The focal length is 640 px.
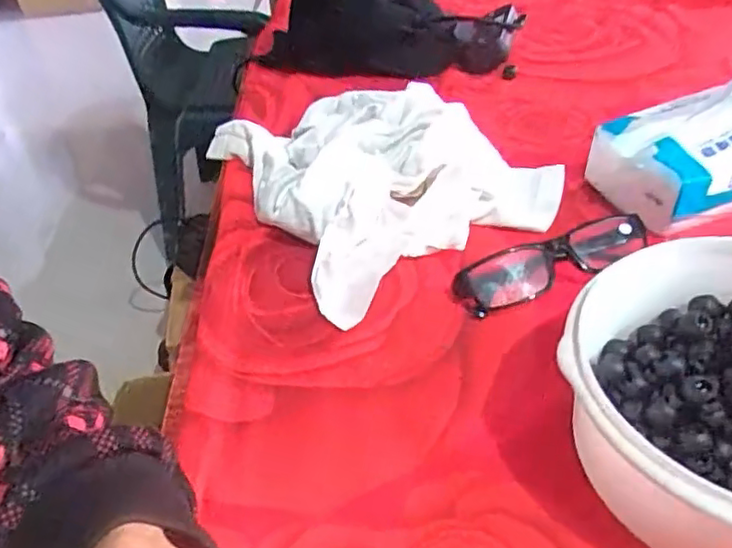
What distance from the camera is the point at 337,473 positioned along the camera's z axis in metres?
0.329

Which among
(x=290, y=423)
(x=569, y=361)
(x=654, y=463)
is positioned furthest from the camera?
(x=290, y=423)

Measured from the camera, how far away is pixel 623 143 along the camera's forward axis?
0.474m

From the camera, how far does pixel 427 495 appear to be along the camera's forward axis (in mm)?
322

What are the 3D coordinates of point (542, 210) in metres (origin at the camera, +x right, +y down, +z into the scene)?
(0.132, -0.047, 0.476)

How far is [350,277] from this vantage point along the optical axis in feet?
1.395

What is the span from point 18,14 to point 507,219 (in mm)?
2436

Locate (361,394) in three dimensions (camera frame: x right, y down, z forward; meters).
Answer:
(-0.003, 0.069, 0.367)

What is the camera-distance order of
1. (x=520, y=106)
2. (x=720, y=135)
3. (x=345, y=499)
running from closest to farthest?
(x=345, y=499), (x=720, y=135), (x=520, y=106)

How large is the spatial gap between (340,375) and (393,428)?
0.046 metres

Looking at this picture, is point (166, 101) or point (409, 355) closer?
point (409, 355)

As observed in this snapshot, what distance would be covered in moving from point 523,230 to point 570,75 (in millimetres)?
304

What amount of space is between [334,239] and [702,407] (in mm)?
233

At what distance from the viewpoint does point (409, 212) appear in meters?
0.455

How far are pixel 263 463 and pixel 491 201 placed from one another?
0.830ft

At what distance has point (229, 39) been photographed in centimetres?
114.5

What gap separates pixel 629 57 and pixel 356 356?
497 millimetres

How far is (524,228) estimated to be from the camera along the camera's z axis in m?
0.469

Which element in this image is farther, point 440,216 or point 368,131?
point 368,131

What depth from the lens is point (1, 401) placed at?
26.5cm

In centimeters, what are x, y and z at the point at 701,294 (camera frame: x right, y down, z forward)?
(18.3, 1.1, 34.8)

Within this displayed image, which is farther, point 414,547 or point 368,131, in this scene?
point 368,131

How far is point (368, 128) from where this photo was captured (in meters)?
0.511
